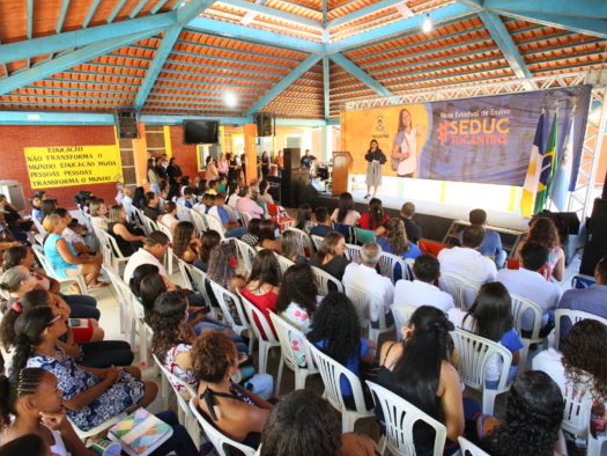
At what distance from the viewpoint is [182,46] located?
826 cm

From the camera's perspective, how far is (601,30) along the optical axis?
17.4 ft

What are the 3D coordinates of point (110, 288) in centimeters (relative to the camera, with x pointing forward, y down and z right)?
(456, 80, -256)

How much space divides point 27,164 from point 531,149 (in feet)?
38.4

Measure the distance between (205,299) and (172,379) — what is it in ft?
4.94

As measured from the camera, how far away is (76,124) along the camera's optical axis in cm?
944

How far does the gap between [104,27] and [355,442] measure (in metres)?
6.50

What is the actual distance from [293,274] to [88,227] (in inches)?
201

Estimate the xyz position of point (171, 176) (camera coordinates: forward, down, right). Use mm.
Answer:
(9825, -1463, -3754)

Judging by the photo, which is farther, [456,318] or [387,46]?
[387,46]

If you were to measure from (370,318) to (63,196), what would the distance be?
1017 cm

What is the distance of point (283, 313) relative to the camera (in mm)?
2432

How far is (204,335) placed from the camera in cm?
160

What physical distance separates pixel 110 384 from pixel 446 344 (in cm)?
185

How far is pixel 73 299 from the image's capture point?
330 cm

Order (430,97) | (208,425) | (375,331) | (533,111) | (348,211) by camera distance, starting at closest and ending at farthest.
(208,425)
(375,331)
(348,211)
(533,111)
(430,97)

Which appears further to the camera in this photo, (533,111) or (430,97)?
(430,97)

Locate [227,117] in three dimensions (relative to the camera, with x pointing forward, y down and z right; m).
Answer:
(12.19, -3.88, -2.69)

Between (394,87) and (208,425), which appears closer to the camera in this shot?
(208,425)

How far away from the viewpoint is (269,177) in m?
12.8

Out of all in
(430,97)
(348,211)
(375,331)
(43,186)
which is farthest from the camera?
(43,186)

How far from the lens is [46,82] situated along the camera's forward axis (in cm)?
772

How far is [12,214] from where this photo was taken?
5636 mm
